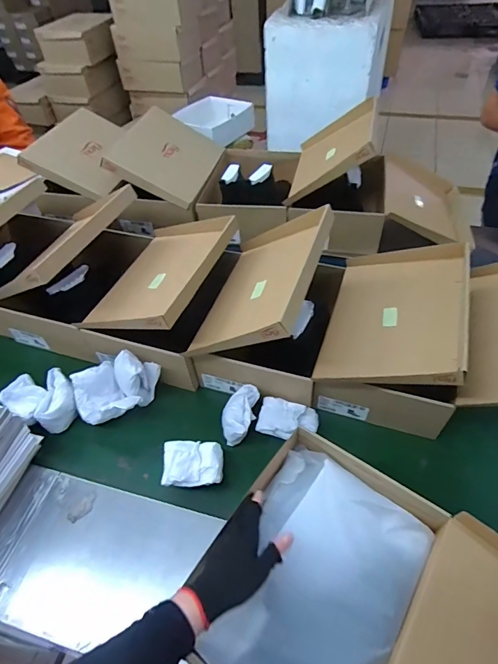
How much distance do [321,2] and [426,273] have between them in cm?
137.8

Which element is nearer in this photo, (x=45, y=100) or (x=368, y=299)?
(x=368, y=299)

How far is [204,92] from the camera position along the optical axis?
7.433 ft

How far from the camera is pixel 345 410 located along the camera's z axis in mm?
816

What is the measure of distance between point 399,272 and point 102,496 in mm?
752

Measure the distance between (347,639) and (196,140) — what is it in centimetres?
132.1

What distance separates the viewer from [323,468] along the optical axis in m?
0.63

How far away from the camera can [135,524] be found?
68.5 cm

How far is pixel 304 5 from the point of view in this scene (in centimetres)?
160.3

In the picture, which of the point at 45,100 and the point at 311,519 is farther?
the point at 45,100

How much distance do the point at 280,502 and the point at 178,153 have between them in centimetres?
108.3

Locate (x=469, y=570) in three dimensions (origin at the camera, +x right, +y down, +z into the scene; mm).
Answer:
(281, 304, 503)

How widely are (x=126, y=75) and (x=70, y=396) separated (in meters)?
1.95

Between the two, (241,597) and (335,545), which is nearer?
(241,597)

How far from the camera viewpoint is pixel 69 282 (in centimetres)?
95.3

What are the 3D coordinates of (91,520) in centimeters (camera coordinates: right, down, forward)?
(-27.4, 33.0, 70.2)

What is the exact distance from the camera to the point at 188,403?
98.7 cm

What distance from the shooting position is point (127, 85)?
7.041 ft

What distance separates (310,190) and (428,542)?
0.82 m

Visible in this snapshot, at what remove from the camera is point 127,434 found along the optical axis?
36.94 inches

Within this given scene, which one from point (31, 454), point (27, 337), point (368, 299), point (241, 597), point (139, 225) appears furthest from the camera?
point (139, 225)

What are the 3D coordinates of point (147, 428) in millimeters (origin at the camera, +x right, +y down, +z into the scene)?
(-241, 231, 961)

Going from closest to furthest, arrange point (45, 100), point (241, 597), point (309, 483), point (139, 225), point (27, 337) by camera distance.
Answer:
point (241, 597) < point (309, 483) < point (27, 337) < point (139, 225) < point (45, 100)
